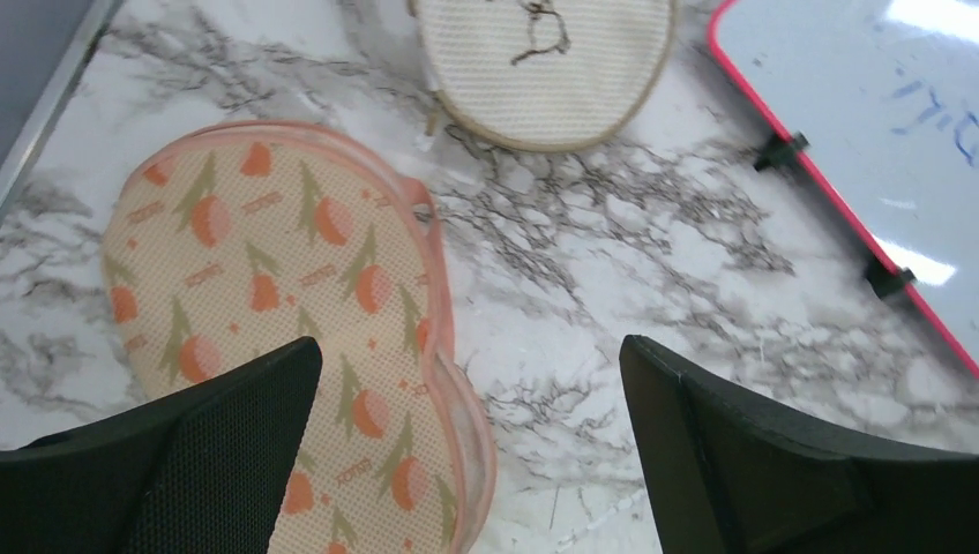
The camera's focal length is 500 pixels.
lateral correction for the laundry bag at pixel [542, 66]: Right.
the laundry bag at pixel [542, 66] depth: 29.6 centimeters.
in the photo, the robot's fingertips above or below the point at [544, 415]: Above.
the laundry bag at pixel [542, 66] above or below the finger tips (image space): Above.
